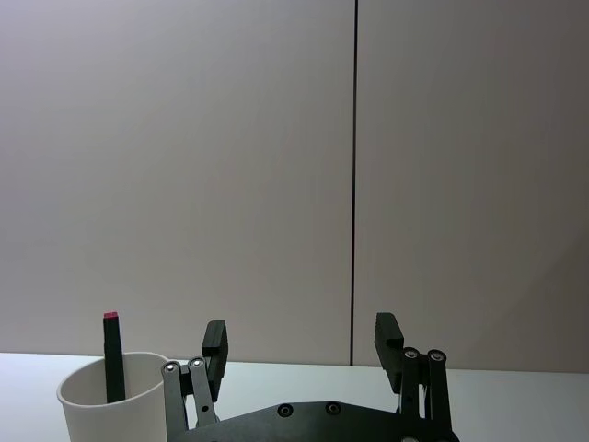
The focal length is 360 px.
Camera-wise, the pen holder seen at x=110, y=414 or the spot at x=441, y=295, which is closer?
The pen holder seen at x=110, y=414
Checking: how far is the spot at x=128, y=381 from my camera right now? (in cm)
33.7 cm
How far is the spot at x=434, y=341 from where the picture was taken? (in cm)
52.0 cm
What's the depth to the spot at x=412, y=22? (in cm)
45.8 cm
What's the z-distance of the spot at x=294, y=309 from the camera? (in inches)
21.2 in
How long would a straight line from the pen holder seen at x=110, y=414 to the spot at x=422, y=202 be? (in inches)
16.6 in
